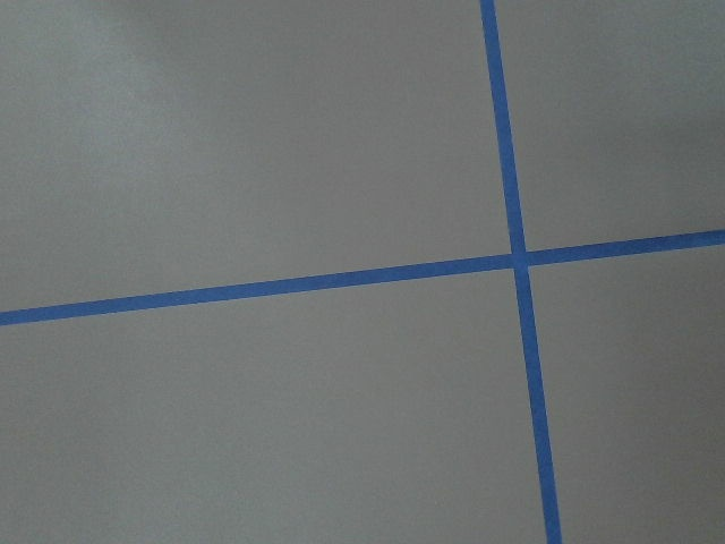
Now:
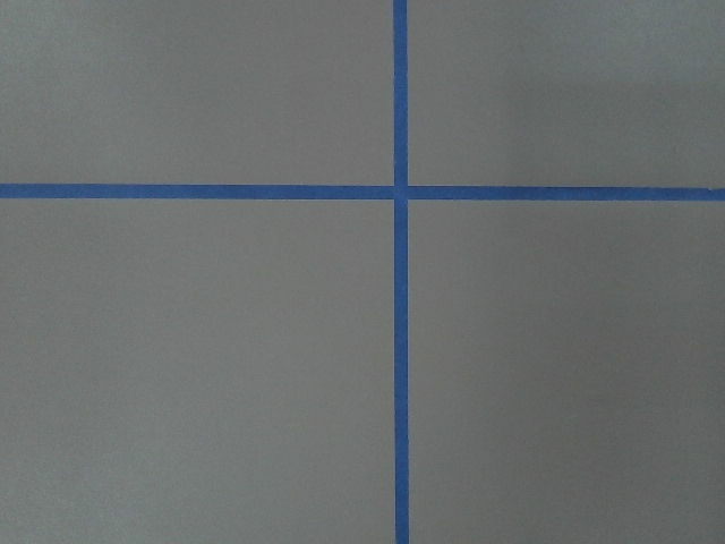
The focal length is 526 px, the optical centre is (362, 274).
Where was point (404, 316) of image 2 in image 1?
[540, 390]
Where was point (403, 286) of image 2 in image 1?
[535, 357]
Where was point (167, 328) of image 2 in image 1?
[298, 422]
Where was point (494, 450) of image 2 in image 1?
[660, 530]
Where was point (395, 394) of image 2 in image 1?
[541, 475]
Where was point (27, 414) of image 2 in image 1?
[173, 518]
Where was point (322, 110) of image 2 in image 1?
[428, 188]
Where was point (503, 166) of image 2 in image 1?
[627, 219]
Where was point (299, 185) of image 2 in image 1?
[414, 265]
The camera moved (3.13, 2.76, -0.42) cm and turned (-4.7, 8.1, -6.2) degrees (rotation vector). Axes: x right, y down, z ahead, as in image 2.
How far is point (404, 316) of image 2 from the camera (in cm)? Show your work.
Same point in image 1: (540, 390)
Lens distortion: small
Without the rotation = (540, 390) rotated by (4.7, -8.1, 6.2) degrees = (448, 356)
Parallax in x = 448 - 404 = 44 px
Pixels from centre = 448 - 362 = 86 px
Depth = (focal length * move right - pixels from centre * move ahead) / parallax = (526 * 3.13 - 86 * (-0.42)) / 44 = (1646.38 - (-36.12)) / 44 = 1682.5 / 44 = 38.2 cm
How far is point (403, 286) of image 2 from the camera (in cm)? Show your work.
Same point in image 1: (535, 357)
Lens distortion: small
Without the rotation = (535, 357) rotated by (4.7, -8.1, 6.2) degrees = (447, 325)
Parallax in x = 447 - 403 = 44 px
Pixels from centre = 447 - 362 = 85 px
Depth = (focal length * move right - pixels from centre * move ahead) / parallax = (526 * 3.13 - 85 * (-0.42)) / 44 = (1646.38 - (-35.7)) / 44 = 1682.08 / 44 = 38.2 cm
